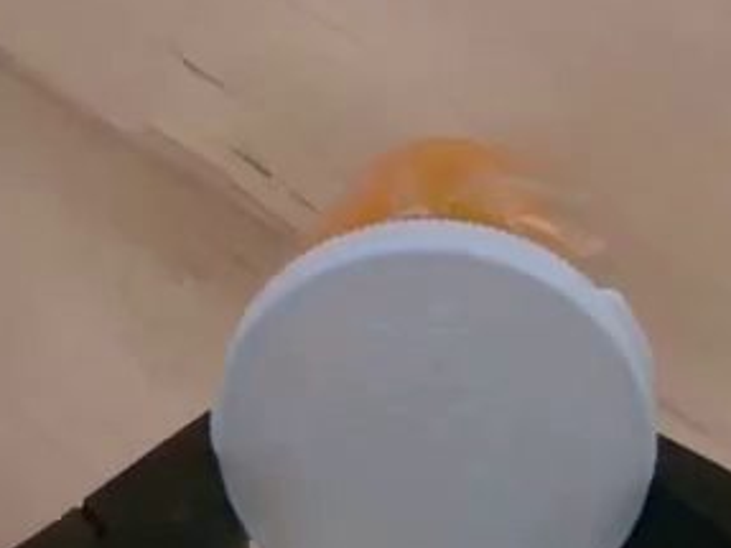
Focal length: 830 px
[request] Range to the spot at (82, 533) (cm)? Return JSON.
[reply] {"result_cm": 6.8}
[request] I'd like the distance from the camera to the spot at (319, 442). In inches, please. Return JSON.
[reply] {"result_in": 3.2}
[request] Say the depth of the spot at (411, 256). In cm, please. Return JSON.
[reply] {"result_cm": 7.5}
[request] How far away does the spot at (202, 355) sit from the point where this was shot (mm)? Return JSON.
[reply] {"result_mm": 189}
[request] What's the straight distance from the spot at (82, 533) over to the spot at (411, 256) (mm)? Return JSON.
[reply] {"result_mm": 37}
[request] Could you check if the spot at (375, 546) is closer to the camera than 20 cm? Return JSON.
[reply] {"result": true}
